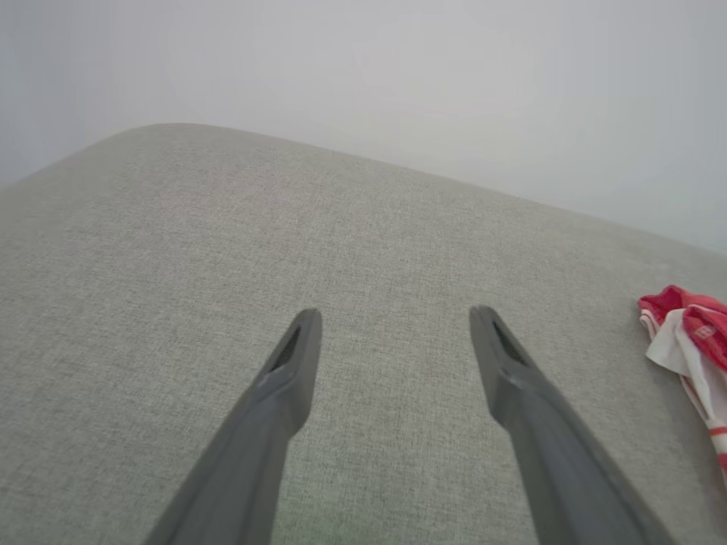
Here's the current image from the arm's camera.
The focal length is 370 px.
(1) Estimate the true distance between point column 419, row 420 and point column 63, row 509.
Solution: 0.146 m
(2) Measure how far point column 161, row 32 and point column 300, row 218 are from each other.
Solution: 0.438 m
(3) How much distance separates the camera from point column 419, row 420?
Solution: 0.185 m
